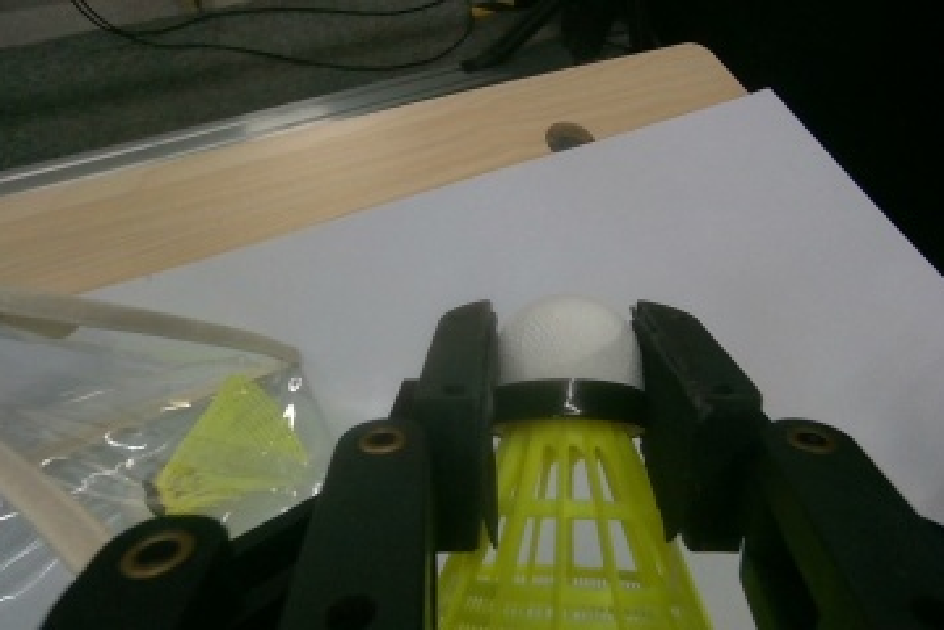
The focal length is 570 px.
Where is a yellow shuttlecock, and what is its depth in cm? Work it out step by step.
Pixel: (239, 455)
Edges: (190, 433), (269, 490)
Size in pixels = √((269 - 190)² + (490 - 433)²) = 97 px
True size ≈ 5.0 cm
Distance = focal length × true size / size in pixels = 570 × 5.0 / 97 = 29.4 cm
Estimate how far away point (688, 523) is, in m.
0.077
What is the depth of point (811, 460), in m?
0.066
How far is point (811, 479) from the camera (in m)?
0.063
